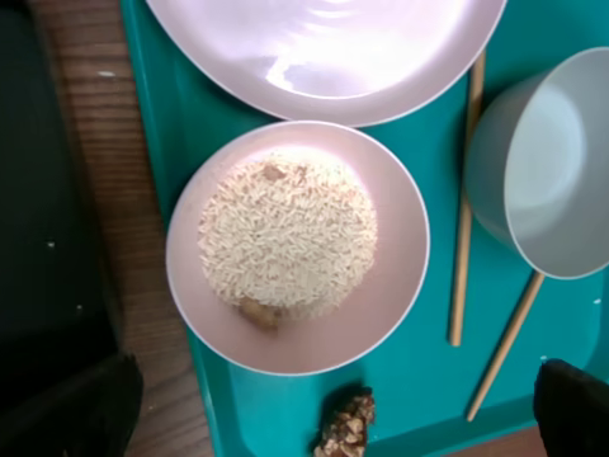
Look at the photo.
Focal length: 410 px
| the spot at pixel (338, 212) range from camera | 21.6 centimeters. |
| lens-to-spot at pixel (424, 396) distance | 27.5 centimeters. |
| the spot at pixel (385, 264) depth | 22.1 centimeters. |
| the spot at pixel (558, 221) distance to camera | 25.4 centimeters. |
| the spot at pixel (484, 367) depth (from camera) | 28.0 centimeters. |
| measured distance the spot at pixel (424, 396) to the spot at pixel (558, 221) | 14.7 centimeters. |
